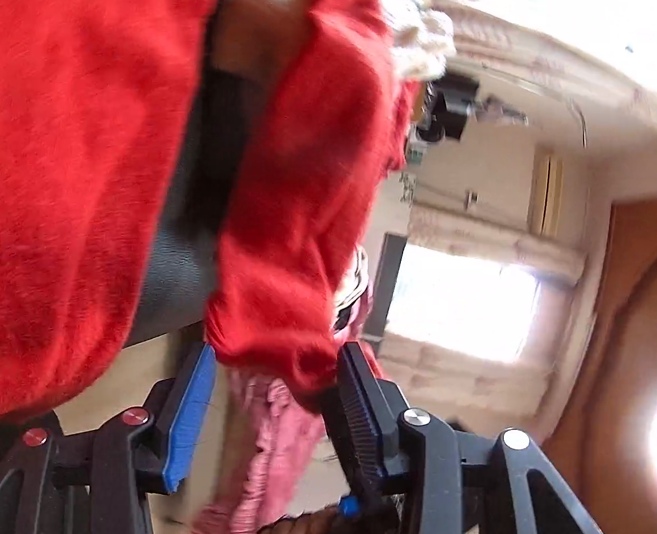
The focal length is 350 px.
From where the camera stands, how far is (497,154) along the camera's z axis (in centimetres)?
283.4

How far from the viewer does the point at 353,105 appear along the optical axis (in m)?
0.168

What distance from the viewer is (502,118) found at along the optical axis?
1671 millimetres

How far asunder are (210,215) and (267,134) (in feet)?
0.281

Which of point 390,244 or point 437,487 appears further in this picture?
point 390,244

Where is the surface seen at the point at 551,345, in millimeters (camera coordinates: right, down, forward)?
(2333, 812, 2997)

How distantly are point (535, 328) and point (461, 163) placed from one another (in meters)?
1.767

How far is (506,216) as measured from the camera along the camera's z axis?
2928mm

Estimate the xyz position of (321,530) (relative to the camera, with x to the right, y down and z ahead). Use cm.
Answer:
(0.3, 16.6, 17.4)

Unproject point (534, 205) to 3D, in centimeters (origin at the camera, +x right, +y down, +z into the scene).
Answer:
(198.7, -55.3, 286.1)

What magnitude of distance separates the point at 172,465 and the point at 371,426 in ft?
0.163

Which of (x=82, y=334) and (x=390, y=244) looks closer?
(x=82, y=334)

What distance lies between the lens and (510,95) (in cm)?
195.4

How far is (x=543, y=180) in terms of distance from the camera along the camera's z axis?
280.1 centimetres

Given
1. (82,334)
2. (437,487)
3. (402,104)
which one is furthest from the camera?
(402,104)

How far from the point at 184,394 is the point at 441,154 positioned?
3.189 m

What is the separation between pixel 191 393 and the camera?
0.297 feet

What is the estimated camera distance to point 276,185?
176 millimetres

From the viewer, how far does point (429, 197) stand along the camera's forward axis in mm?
3007

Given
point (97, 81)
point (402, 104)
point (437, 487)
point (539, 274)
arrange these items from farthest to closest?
point (539, 274) > point (402, 104) > point (97, 81) > point (437, 487)

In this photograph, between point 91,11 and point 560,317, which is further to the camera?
point 560,317

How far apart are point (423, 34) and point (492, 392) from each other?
11.766 feet

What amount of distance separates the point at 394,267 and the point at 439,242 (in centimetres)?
48.3
